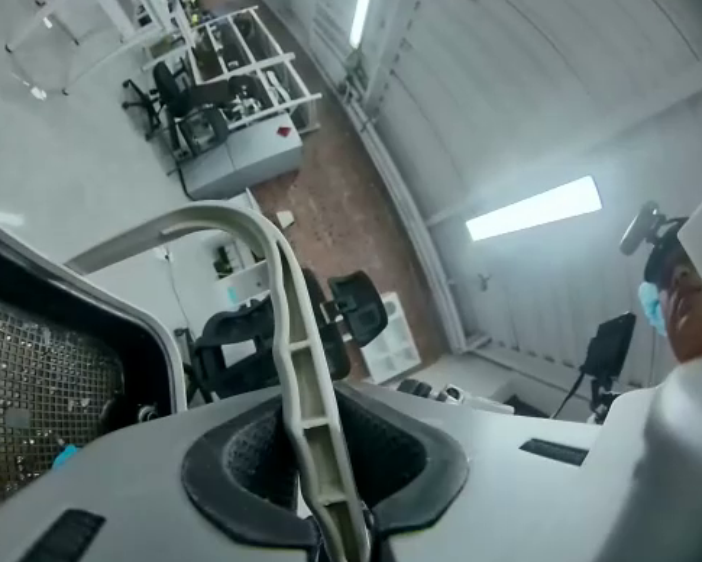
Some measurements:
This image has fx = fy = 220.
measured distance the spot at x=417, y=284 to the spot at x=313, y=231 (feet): 5
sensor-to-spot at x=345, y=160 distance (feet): 9
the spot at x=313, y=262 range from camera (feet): 9
